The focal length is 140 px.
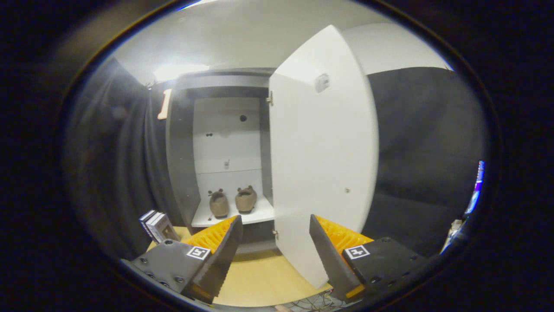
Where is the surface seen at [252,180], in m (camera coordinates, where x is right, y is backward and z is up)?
(-0.147, -0.741, -0.115)

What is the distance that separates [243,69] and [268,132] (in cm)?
32.4

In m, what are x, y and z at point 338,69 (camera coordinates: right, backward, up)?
(0.100, -0.180, 0.183)

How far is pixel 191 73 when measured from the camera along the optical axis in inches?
12.82

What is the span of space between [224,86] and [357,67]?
41.8cm

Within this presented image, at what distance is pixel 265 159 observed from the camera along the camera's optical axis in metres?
0.667

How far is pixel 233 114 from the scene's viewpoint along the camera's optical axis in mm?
664

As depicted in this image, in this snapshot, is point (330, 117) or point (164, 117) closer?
point (330, 117)

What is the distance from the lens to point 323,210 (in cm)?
26.1

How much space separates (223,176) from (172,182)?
1.094 feet

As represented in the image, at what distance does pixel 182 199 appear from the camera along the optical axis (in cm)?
39.3

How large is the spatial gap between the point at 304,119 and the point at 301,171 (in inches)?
5.34

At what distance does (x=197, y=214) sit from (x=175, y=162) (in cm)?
26.4

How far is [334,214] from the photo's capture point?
23.1cm

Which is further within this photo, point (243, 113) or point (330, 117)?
point (243, 113)

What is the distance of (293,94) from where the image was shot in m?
0.319

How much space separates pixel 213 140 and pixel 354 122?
0.644 meters

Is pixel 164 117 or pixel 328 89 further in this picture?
pixel 164 117

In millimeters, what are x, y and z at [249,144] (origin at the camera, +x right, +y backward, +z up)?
(-157, -715, 104)

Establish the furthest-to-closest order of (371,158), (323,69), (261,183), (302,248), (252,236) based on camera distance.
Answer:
(261,183) > (252,236) > (302,248) > (323,69) > (371,158)

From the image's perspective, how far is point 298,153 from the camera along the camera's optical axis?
0.329m

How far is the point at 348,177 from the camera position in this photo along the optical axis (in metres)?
0.203

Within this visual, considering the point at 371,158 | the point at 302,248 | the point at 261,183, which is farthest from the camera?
the point at 261,183
